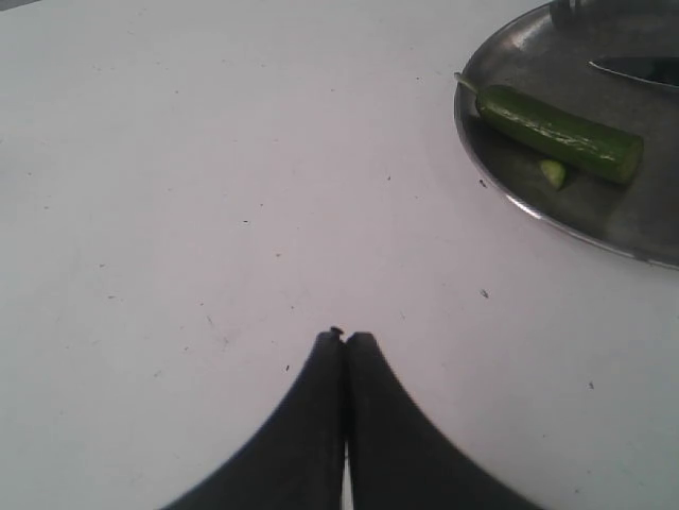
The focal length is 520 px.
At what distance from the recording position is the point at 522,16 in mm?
371

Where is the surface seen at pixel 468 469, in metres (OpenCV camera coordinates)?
(0.017, 0.030, 0.067)

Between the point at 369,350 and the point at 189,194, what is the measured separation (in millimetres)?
254

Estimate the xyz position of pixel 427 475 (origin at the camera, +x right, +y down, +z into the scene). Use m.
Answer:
(0.011, 0.030, 0.066)

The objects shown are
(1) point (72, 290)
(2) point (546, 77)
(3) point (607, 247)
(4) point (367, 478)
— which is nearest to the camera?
(4) point (367, 478)

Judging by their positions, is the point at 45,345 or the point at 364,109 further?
the point at 364,109

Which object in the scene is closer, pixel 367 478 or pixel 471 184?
pixel 367 478

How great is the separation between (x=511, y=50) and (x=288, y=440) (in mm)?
354

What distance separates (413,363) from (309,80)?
0.835ft

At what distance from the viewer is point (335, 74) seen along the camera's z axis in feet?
1.322

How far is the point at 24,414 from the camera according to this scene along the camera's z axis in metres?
0.241

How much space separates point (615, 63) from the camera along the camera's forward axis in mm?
346

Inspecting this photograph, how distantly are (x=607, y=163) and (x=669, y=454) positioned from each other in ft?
0.448

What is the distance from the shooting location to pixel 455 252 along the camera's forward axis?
0.266 metres

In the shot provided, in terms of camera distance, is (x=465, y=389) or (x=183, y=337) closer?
(x=465, y=389)

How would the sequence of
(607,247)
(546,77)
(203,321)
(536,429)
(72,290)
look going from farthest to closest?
(546,77), (72,290), (203,321), (607,247), (536,429)

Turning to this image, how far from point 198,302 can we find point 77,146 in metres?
0.198

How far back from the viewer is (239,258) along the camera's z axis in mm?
287

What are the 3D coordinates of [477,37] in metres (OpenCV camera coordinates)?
(0.107, -0.148, 0.403)

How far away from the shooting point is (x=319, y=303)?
258mm

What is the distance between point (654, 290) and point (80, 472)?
0.257 metres

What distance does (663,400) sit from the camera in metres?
0.201

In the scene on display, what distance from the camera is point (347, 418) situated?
0.301ft
